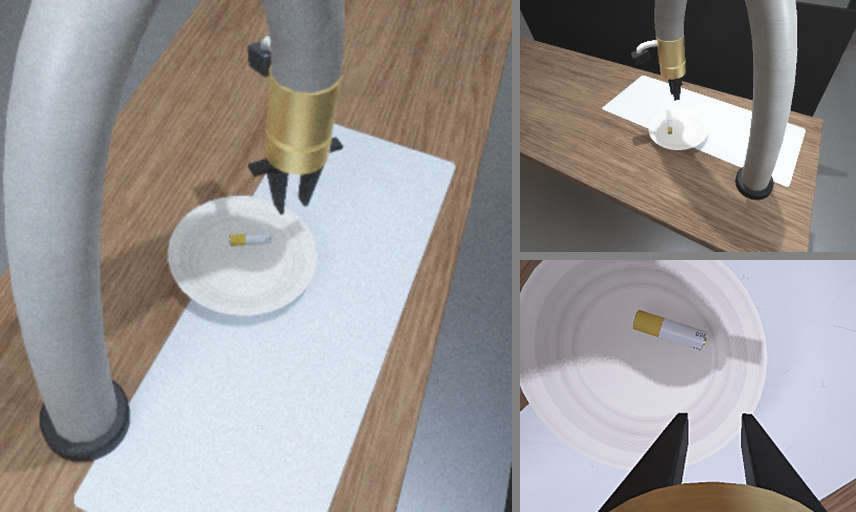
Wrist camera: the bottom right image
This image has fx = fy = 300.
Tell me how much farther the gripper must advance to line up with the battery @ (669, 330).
7.3 centimeters.
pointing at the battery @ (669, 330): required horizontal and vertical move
Left by 3.1 centimeters, up by 3.5 centimeters.
